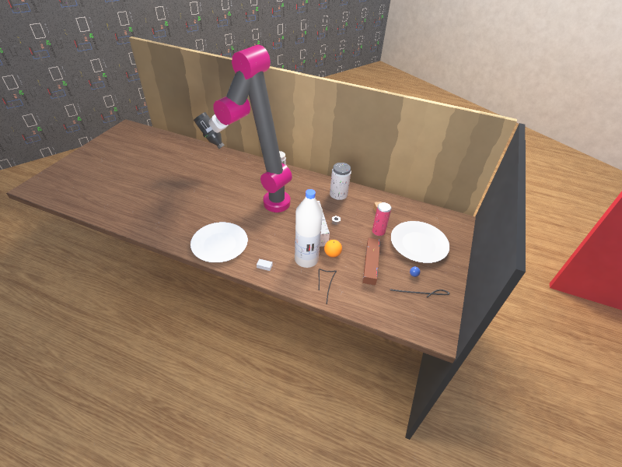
[request] I want to know how far the bottle seen at (308,230) is from the camera.
[reply] Relative to the camera, the bottle seen at (308,230) sits at a depth of 1.25 meters.
[request] What's the range from the camera to the plate seen at (218,242)?
[reply] The range from the camera to the plate seen at (218,242) is 1.44 meters.
[request] depth of the can seen at (381,219)
[reply] The estimated depth of the can seen at (381,219) from the camera is 1.45 meters.
[request] For this photo, is the point at (247,145) or the box seen at (372,261) closer to the camera?
[reply] Of the point at (247,145) and the box seen at (372,261), the shallower in depth is the box seen at (372,261).
[request] Quick one: depth of the point at (414,227)?
[reply] Seen from the camera, the point at (414,227) lies at a depth of 1.54 meters.
[request] Along the viewing direction, how far away is the point at (337,166)?
[reply] The image puts the point at (337,166) at a depth of 1.59 meters.
[request] Kindly provide the distance between the bottle seen at (308,230) and the box seen at (372,261).
[reply] Between the bottle seen at (308,230) and the box seen at (372,261), the distance is 0.28 meters.
[request] From this vantage point, how far off is the point at (234,273)?
[reply] The image puts the point at (234,273) at a depth of 1.34 meters.
